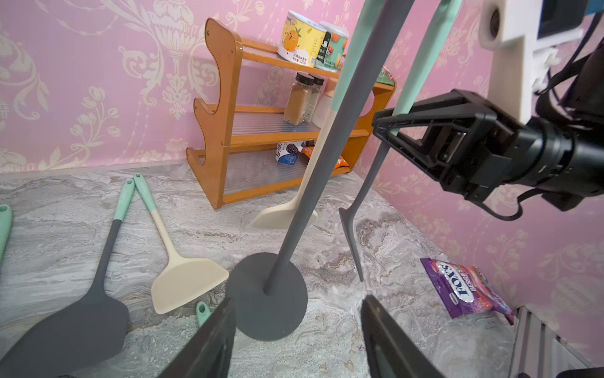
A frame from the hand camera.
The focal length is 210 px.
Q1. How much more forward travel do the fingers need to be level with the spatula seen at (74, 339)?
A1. 2.8 in

